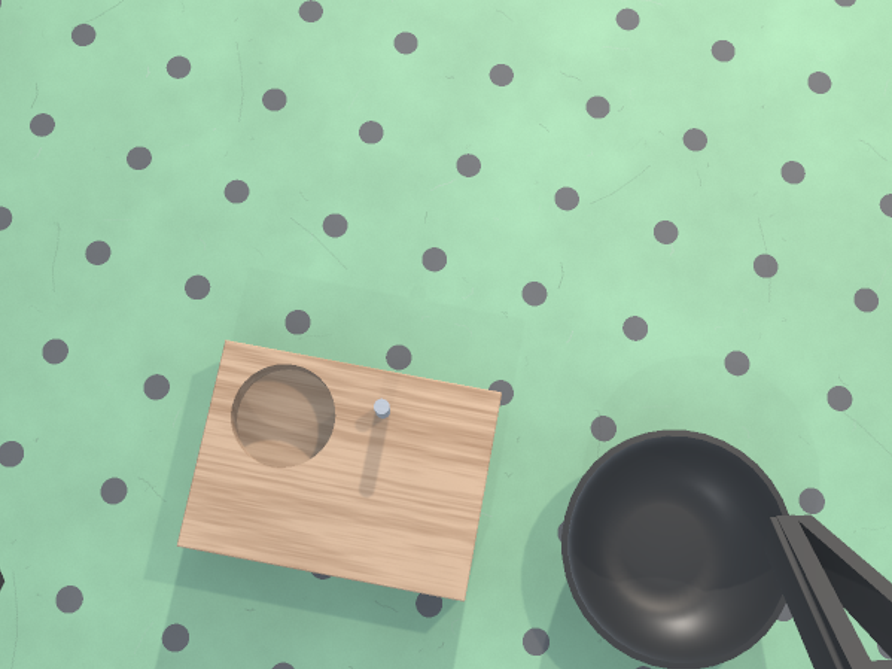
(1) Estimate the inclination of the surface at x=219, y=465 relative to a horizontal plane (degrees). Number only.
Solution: 0
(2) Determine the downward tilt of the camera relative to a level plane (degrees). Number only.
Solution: 78
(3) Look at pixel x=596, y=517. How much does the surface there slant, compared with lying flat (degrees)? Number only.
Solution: 36
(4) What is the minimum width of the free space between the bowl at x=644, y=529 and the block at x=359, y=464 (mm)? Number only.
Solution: 38
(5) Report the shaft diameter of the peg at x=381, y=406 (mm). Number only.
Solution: 7
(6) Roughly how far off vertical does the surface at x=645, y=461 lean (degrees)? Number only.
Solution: 42
